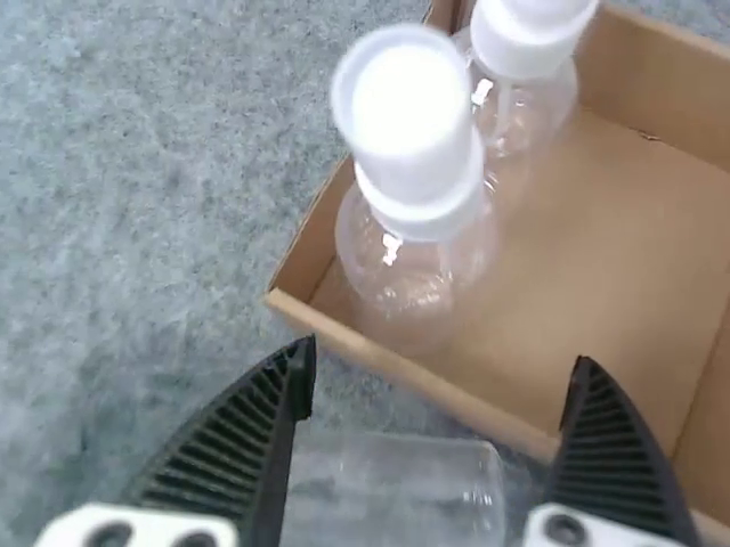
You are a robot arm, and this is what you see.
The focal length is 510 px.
A string stretched from the spot at pixel (x=422, y=492) to the cardboard box near (x=616, y=275) would measure 14.4 cm.
Looking through the camera, the cardboard box near (x=616, y=275) is about 26.1 cm away.
Of the spot at pixel (x=559, y=234) and the spot at pixel (x=422, y=492), the one nearer the lens is the spot at pixel (x=422, y=492).
In the comparison between the spot at pixel (x=210, y=276) and the spot at pixel (x=597, y=429), the closer to the camera is the spot at pixel (x=597, y=429).
The spot at pixel (x=584, y=196) appears at a camera distance of 27.3 cm.
The spot at pixel (x=146, y=307) has a depth from the camera of 25.1 cm.
Along the camera's viewing axis, the spot at pixel (x=222, y=235) is 26.0 cm out.
